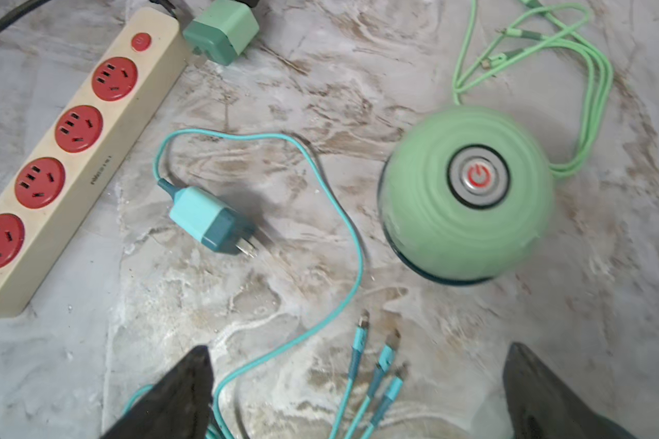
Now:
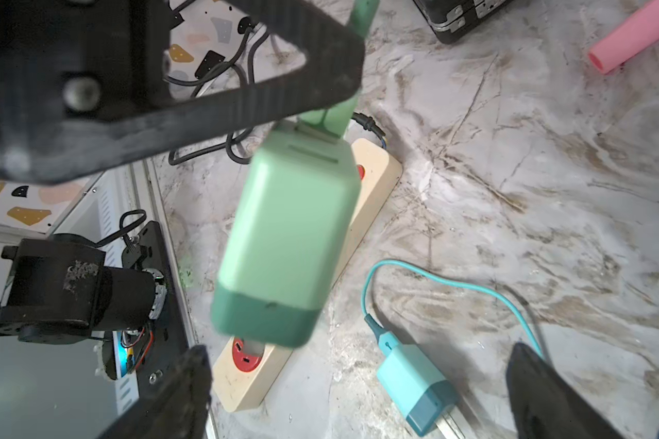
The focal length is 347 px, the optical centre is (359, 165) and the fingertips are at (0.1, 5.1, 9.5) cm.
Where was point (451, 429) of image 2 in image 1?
[249, 253]
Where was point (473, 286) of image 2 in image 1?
[267, 135]
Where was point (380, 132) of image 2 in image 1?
[169, 4]
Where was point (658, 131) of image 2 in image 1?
[397, 11]
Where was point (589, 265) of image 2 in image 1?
[353, 107]
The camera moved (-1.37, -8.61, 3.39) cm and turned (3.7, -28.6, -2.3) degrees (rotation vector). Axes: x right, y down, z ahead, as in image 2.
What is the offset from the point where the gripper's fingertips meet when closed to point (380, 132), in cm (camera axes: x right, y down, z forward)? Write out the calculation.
Match in image 1: (169, 4)
Lens distortion: small, but non-square pixels can throw off triangulation
Depth ≈ 32.6 cm
Right of the camera ≈ 1.9 cm
Down from the camera ≈ -2.9 cm
Offset = (right, down, depth) - fingertips = (1.9, -2.9, 32.6) - (0.1, 5.1, 9.5) = (1.8, -8.0, 23.1) cm
Would the fingertips close on that exact spot? no
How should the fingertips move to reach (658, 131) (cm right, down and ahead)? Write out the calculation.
Match in image 1: (397, 11)
Lens distortion: small, but non-square pixels can throw off triangulation
Depth ≈ 23.4 cm
Right of the camera = (x - centre x) * depth / focal length = (658 - 359) * 23.4 / 347 = 20.2 cm
Down from the camera = (y - centre y) * depth / focal length = (131 - 165) * 23.4 / 347 = -2.3 cm
Offset = (right, down, depth) - fingertips = (20.2, -2.3, 23.4) - (0.1, 5.1, 9.5) = (20.1, -7.4, 13.9) cm
Would the fingertips close on that exact spot? no
